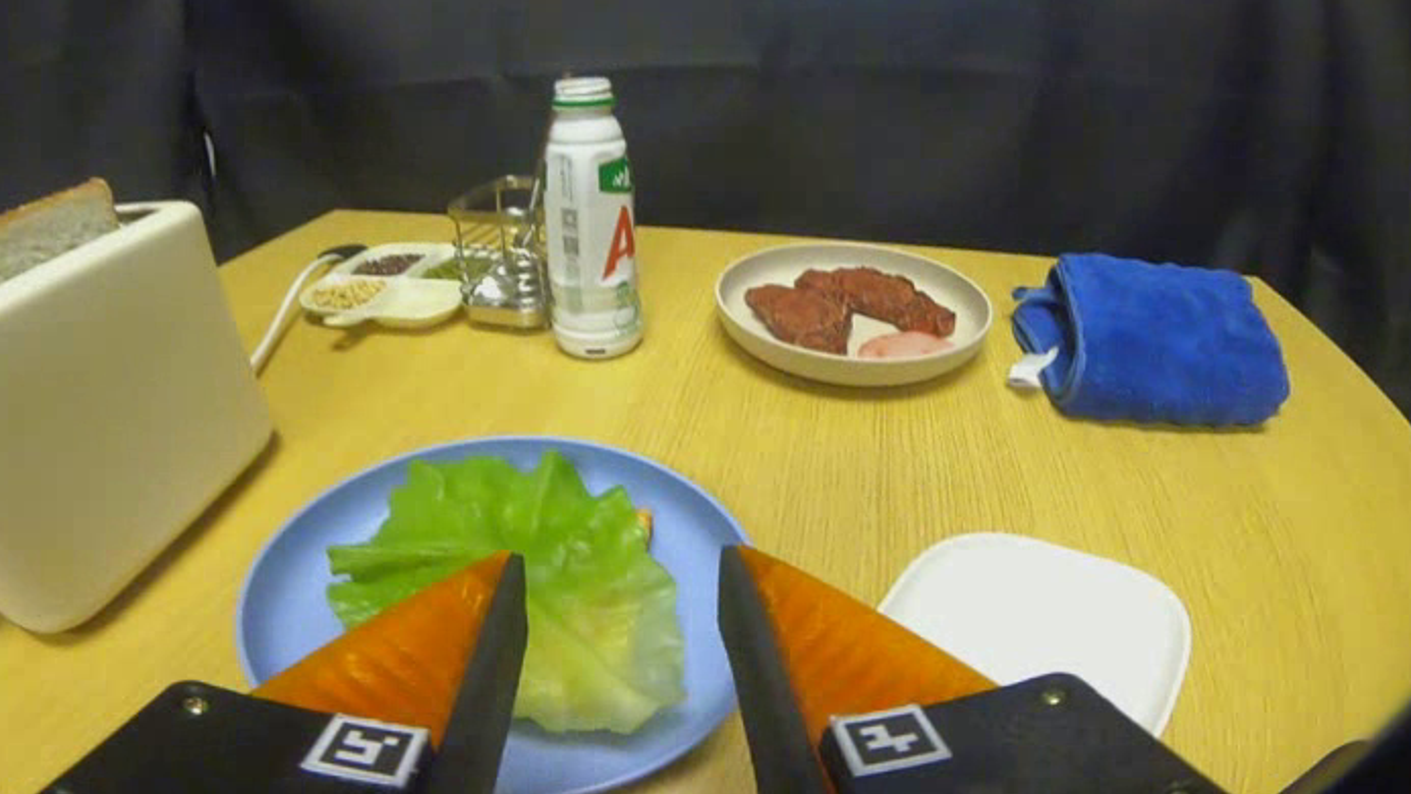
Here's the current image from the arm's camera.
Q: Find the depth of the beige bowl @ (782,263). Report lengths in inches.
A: around 22.4 in
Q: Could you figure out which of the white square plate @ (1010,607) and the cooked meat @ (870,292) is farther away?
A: the cooked meat
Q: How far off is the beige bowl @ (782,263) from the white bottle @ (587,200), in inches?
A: around 8.8 in
